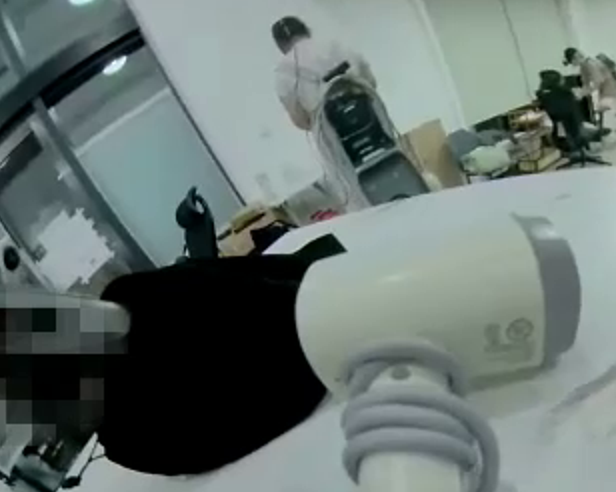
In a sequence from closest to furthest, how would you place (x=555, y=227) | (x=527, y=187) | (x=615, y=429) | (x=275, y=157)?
(x=615, y=429), (x=555, y=227), (x=527, y=187), (x=275, y=157)

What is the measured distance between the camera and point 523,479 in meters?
0.07

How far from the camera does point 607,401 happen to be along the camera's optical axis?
75 millimetres

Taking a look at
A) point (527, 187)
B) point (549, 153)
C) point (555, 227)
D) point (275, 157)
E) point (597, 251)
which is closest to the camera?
point (597, 251)

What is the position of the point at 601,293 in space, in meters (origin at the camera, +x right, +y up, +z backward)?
(0.170, -0.014, -0.127)

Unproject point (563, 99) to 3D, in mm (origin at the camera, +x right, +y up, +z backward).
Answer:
(2215, 1647, -2329)

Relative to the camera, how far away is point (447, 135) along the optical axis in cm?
293.7

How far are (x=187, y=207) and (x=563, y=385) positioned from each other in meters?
1.83

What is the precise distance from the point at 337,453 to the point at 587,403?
13.3 cm

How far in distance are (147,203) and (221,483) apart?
108.14 inches

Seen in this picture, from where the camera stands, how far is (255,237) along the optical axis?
206.0cm

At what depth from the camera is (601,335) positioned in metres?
0.10

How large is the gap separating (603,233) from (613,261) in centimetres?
4.4

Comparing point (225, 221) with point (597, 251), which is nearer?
point (597, 251)

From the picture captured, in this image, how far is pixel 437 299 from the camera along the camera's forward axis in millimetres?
118

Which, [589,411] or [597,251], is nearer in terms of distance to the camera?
[589,411]

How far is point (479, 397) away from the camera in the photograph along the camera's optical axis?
0.12 metres

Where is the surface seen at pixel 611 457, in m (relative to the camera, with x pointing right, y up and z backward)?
(0.110, -0.072, -0.055)

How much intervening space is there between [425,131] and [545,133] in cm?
177.9

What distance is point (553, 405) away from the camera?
3.56 inches

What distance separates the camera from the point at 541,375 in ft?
0.35

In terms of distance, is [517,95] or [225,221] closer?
[225,221]

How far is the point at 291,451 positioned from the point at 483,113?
4092 mm
